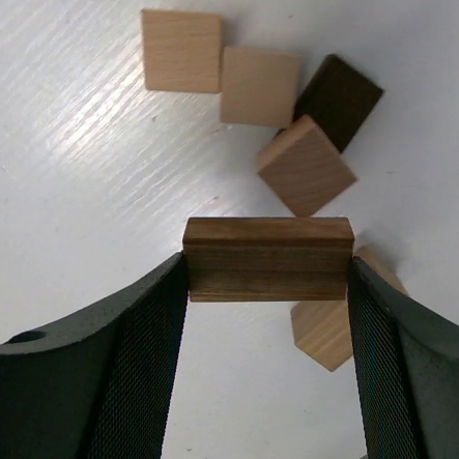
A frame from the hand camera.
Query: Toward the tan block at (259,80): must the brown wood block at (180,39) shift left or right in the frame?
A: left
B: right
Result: B
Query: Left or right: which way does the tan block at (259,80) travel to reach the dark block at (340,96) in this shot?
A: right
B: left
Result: A
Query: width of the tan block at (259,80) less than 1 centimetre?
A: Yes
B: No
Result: B
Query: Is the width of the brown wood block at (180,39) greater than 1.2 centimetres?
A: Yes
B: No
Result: A
